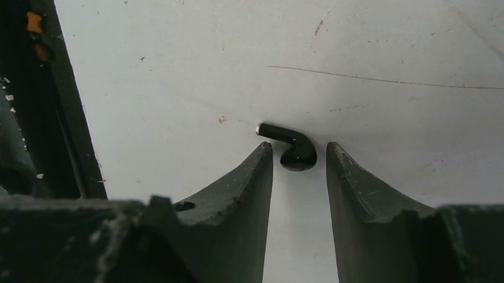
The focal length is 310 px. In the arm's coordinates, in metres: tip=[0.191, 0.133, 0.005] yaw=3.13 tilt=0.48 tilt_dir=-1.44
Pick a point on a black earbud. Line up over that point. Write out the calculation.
Black earbud: at (299, 157)
Spot straight below the gripper: (297, 148)
Gap right in the picture ≈ 0.001 m
Gap up in the picture ≈ -0.004 m
Picture right, in the arm's axes = (cos(yaw), sin(yaw)) = (cos(3.13), sin(3.13)) = (-1.000, 0.012)
Picture up, in the arm's axes = (-sin(yaw), cos(yaw)) = (-0.012, -1.000)
Move = gap right * picture right + gap up * picture up = 0.001 * (-1.000, 0.012) + (-0.004) * (-0.012, -1.000) = (-0.001, 0.004) m
New position = tip + move = (0.191, 0.133) + (-0.001, 0.004) = (0.190, 0.137) m
Distance to move = sqrt((-0.001)^2 + 0.004^2) = 0.004 m
Lined up already (within 0.02 m)? 0.004 < 0.02, so yes
